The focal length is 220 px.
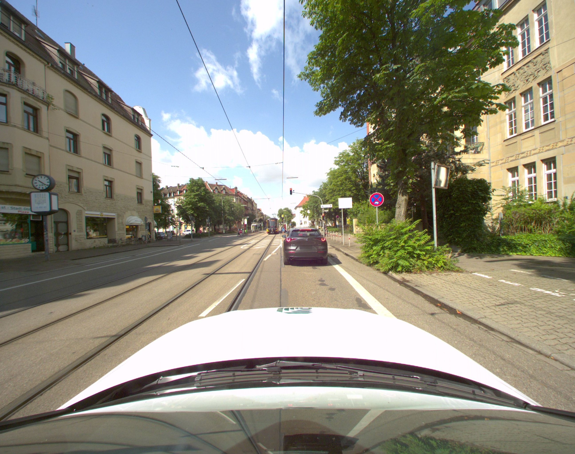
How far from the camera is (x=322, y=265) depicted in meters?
8.47

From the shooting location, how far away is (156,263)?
1077 cm

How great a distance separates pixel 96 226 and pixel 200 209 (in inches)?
850

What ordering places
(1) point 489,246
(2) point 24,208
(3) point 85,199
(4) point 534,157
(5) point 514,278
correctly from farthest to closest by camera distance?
(3) point 85,199
(2) point 24,208
(4) point 534,157
(1) point 489,246
(5) point 514,278

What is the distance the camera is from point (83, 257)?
15.1 meters

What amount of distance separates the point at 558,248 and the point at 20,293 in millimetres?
17770

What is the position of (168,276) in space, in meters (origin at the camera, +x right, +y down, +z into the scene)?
(-4.16, 1.69, 7.29)

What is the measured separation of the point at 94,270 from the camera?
9905mm

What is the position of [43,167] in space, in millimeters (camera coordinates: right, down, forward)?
(-17960, -4204, 15591)

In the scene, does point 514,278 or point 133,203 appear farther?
point 133,203

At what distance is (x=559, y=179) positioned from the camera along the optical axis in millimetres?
10648

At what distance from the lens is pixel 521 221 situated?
10.9 meters

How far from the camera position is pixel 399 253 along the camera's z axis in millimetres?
6708

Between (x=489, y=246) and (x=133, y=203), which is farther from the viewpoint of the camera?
(x=133, y=203)

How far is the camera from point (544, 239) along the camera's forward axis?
823cm

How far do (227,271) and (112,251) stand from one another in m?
17.4

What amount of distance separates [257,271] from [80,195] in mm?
22347

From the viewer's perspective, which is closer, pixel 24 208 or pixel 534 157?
pixel 534 157

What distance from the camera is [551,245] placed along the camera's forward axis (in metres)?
8.08

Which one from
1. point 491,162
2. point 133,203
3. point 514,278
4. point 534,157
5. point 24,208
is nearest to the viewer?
point 514,278

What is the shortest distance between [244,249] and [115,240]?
706 inches

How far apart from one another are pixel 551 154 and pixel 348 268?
41.3 ft

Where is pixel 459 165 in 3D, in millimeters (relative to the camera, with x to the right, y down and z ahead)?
(10002, -3557, 12848)
